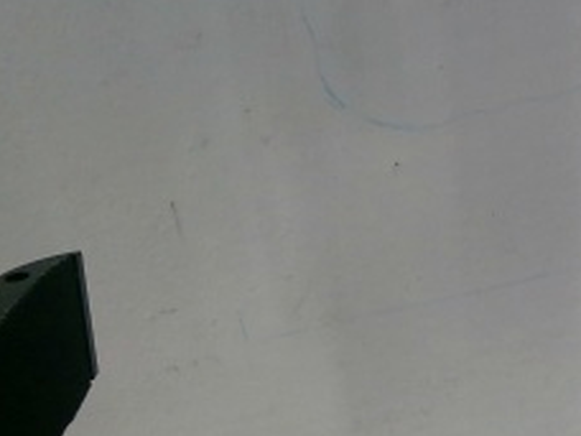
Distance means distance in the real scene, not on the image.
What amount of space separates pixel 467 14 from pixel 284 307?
12.8 centimetres

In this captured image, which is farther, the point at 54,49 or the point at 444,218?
the point at 444,218

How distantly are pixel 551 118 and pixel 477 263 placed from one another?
0.203 feet

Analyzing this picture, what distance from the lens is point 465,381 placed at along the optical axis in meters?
0.240

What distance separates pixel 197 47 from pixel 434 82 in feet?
0.278

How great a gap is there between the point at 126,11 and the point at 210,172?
0.061 m

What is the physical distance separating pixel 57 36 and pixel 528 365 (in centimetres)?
22.8

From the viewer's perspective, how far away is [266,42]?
19.4cm

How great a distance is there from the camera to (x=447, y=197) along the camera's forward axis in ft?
0.702

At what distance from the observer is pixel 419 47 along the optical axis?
197 millimetres

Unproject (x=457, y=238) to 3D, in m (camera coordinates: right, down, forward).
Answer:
(0.066, 0.008, 0.219)

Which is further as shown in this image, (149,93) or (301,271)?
(301,271)

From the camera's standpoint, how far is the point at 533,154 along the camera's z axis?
0.210m

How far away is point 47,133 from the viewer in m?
0.200

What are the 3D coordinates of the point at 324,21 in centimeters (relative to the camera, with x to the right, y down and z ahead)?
(1.2, -6.7, 19.3)

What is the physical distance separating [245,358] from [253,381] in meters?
0.012

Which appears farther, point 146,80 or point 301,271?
point 301,271

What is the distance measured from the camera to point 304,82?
0.198 metres

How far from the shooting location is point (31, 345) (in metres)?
0.079

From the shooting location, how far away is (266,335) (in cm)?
22.8

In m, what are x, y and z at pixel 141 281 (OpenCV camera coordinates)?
(-0.059, 0.025, 0.219)
